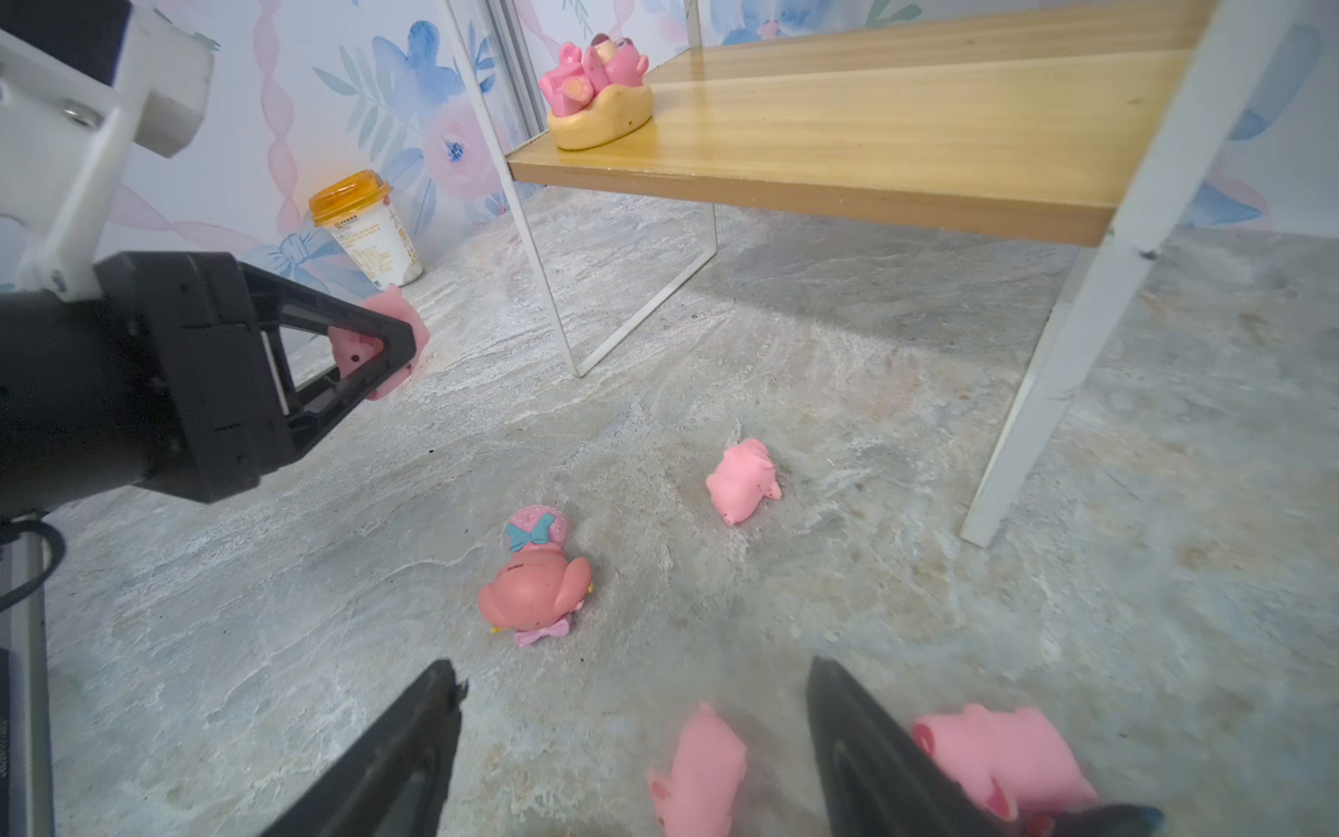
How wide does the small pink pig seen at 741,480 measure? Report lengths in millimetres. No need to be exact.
38 mm.

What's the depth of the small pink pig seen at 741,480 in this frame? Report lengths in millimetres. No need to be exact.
257 mm.

